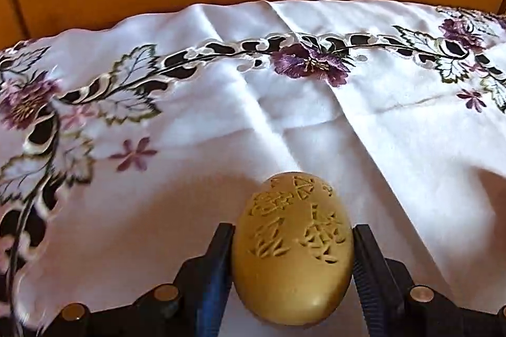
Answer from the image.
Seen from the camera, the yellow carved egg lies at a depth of 4 in.
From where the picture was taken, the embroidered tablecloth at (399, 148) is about 8 in away.
